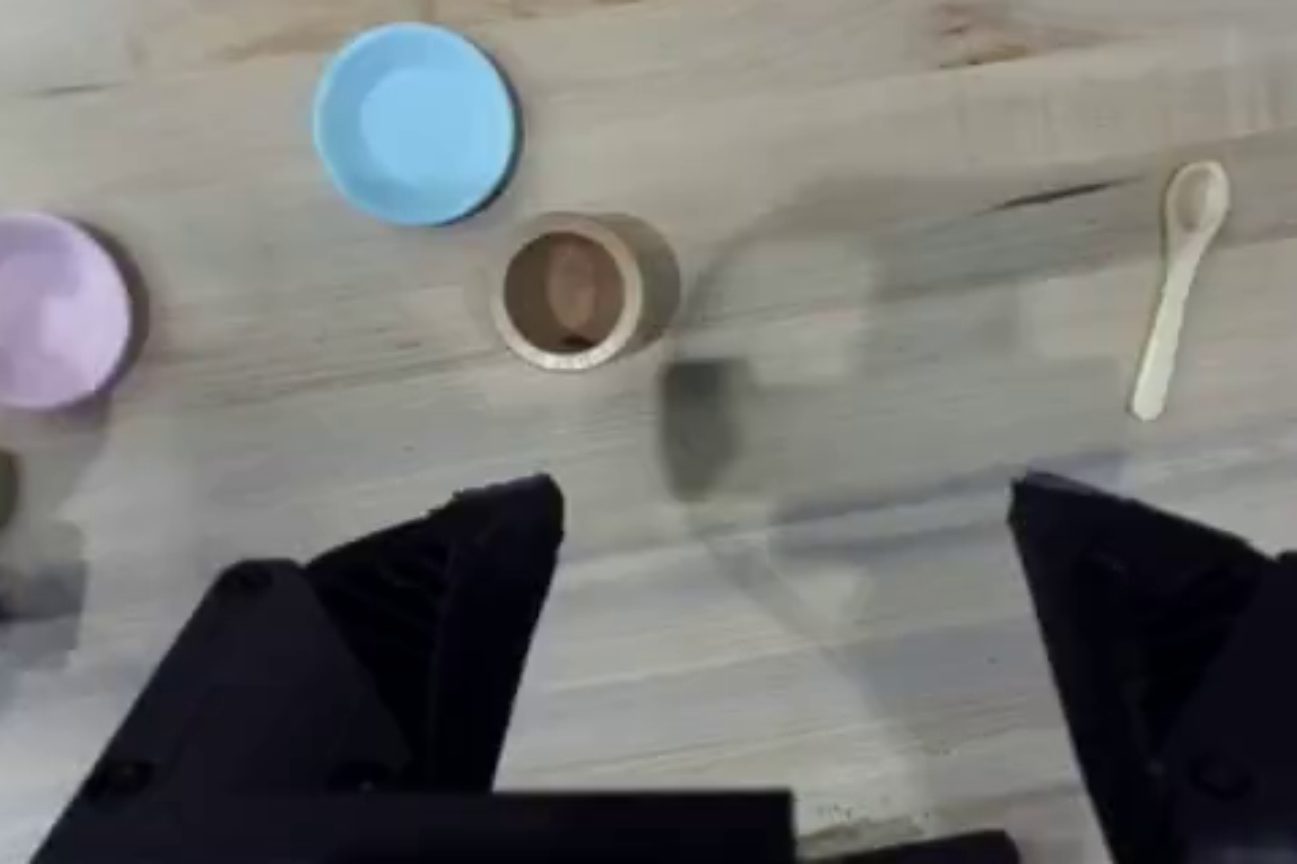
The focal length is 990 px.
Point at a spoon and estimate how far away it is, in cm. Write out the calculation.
Location: (1179, 250)
Opposite edges: (1161, 413), (1202, 162)
Size in the image = √((1202 − 1161)² + (413 − 162)²) = 254 px
Actual size ≈ 10.7 cm
Depth = focal length × actual size / size in the image = 990 × 10.7 / 254 = 41.7 cm
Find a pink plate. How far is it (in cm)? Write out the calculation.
Location: (25, 310)
Opposite edges: (36, 212), (36, 410)
Size in the image = 410 − 212 = 198 px
Actual size ≈ 8.0 cm
Depth = focal length × actual size / size in the image = 990 × 8.0 / 198 = 40.0 cm
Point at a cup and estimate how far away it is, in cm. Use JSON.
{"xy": [569, 291], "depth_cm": 38.6}
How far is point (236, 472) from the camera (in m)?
0.420
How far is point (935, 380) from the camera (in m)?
0.427
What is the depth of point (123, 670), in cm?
42.8
